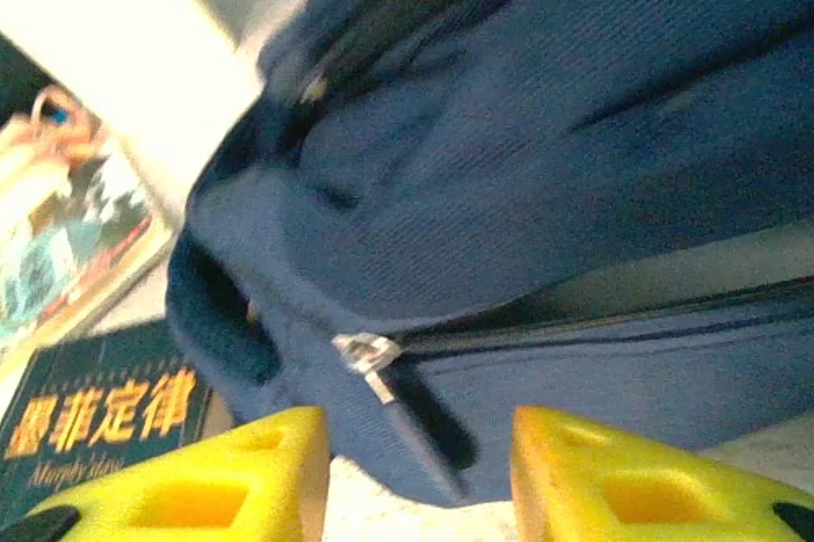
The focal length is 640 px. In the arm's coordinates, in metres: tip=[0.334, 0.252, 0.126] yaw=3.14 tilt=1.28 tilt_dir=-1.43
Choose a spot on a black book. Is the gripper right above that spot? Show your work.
Black book: at (97, 417)
Spot straight below the gripper: below the picture
Gap right in the picture: about -0.207 m
Gap up in the picture: about 0.094 m
Picture right, in the arm's axes = (cos(yaw), sin(yaw)) = (cos(3.14), sin(3.14)) = (-1.000, 0.002)
Picture up, in the arm's axes = (-sin(yaw), cos(yaw)) = (-0.002, -1.000)
Move = gap right * picture right + gap up * picture up = -0.207 * (-1.000, 0.002) + 0.094 * (-0.002, -1.000) = (0.207, -0.094) m
New position = tip + move = (0.334, 0.252) + (0.207, -0.094) = (0.541, 0.158) m
Distance to move = sqrt(0.207^2 + (-0.094)^2) = 0.227 m
Lined up (within 0.02 m)? 0.227 >= 0.02, so no
